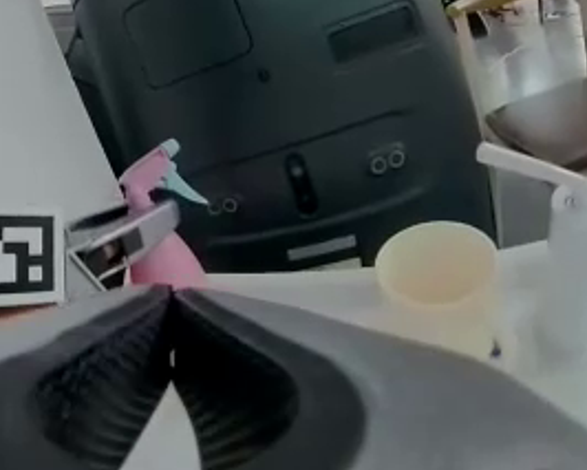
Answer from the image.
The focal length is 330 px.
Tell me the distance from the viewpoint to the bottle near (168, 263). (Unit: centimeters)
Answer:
It's about 29.9cm away.
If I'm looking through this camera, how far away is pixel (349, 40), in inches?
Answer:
14.8in, roughly.
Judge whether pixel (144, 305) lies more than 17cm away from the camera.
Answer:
No.
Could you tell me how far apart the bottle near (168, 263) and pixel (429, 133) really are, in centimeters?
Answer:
Roughly 35.8cm.
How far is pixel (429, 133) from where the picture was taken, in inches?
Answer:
I'd estimate 17.3in.
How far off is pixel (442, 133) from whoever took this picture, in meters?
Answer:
It's about 0.443m away.
